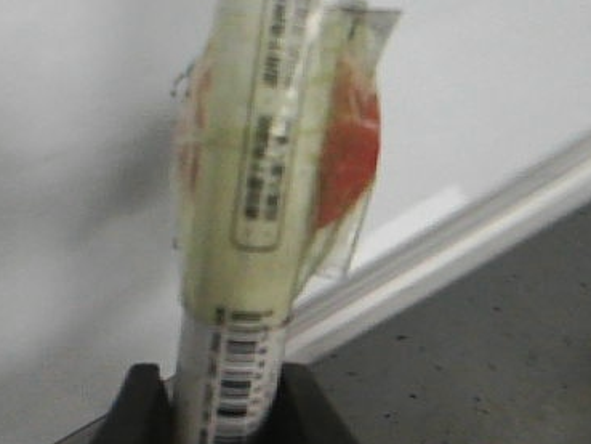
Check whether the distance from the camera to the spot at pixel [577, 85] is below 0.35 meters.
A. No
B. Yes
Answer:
B
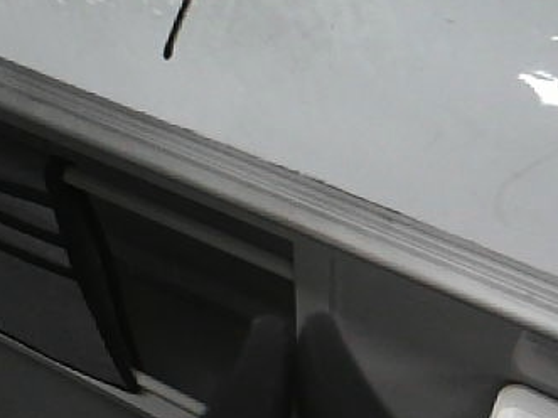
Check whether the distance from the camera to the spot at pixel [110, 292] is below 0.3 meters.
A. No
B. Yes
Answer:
A
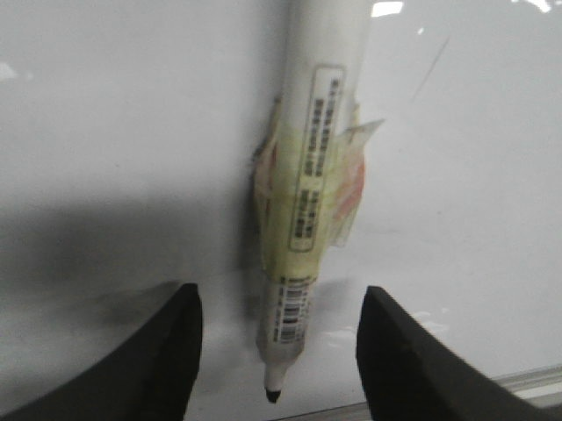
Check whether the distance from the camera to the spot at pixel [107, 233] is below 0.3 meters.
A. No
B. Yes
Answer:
B
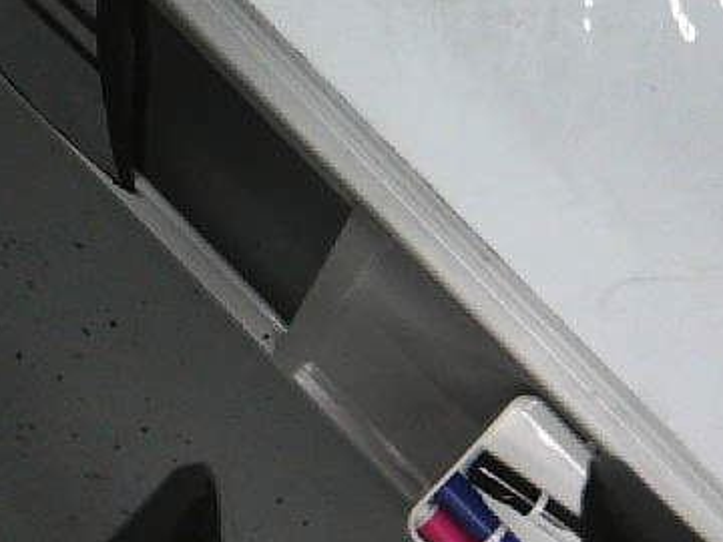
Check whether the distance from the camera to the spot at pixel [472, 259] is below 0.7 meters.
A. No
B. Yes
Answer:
B
